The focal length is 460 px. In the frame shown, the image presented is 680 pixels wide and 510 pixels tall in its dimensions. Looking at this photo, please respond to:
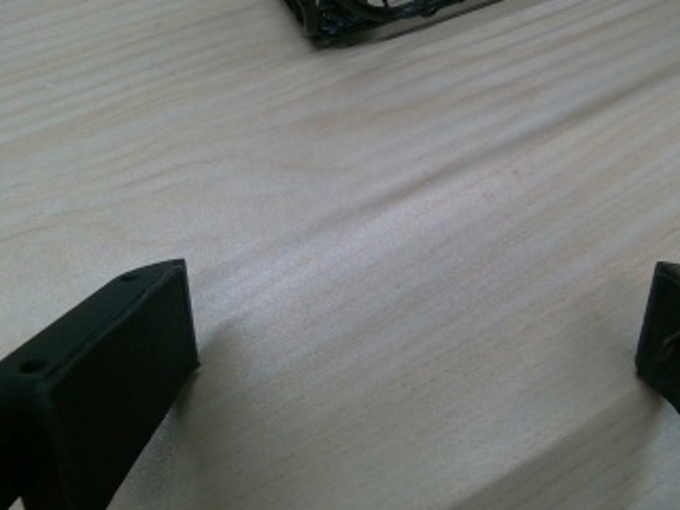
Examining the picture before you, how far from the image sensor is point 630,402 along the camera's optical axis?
0.303 feet

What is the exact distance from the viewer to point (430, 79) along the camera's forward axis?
0.135 meters

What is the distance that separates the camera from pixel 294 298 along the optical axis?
0.108m

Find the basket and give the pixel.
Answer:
(381, 20)

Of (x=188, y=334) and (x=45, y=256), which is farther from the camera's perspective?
(x=45, y=256)

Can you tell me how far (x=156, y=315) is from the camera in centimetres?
7.7

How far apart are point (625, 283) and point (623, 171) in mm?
33

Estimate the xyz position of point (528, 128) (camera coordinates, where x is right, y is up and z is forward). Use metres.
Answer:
(0.052, 0.035, 0.125)

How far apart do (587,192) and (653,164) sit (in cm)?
2.1

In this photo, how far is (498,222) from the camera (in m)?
0.113

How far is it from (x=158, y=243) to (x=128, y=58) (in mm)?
68

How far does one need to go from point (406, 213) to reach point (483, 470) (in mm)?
61

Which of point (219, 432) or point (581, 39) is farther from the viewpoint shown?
point (581, 39)

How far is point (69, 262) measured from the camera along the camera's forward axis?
0.383 feet

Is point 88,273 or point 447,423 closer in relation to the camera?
point 447,423

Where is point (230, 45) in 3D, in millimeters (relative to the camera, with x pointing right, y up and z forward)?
(-34, 65, 146)

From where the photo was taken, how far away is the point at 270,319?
107 mm

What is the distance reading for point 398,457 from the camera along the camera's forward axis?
3.61 inches
